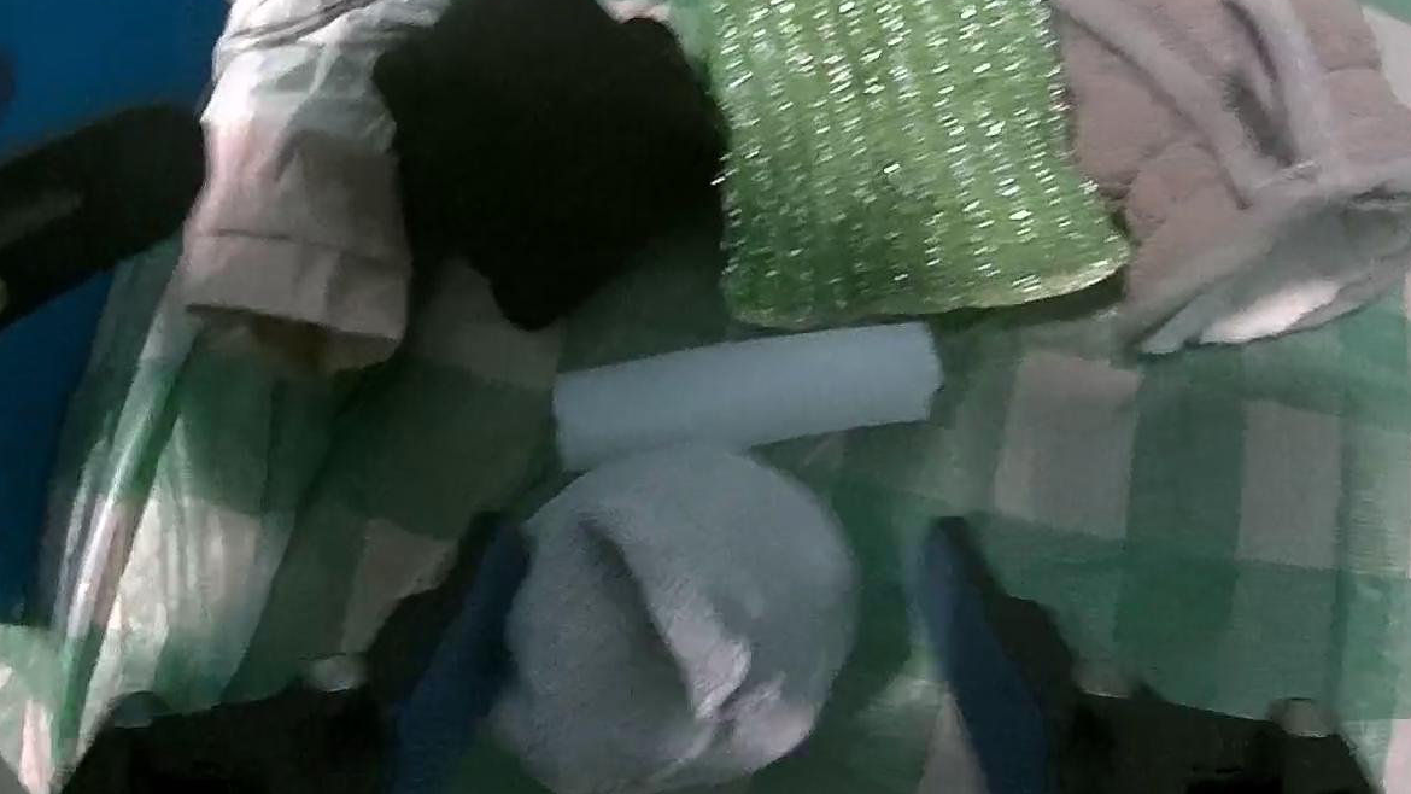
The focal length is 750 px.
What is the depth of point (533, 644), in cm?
9.7
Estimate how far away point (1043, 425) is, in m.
0.137
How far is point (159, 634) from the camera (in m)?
0.122
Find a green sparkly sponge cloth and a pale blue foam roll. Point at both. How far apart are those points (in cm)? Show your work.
Green sparkly sponge cloth: pixel (897, 69), depth ≈ 13.1 cm
Pale blue foam roll: pixel (753, 395), depth ≈ 13.0 cm
Offset across the image ≈ 6.7 cm
Depth offset = 13.1 - 13.0 = 0.1 cm
Straight-line distance = √(offset across the image² + depth offset²) = √(6.7² + 0.1²) = 6.7 cm
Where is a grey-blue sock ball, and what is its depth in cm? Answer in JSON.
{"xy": [680, 624], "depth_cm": 9.2}
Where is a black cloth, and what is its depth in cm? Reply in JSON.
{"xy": [548, 129], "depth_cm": 12.1}
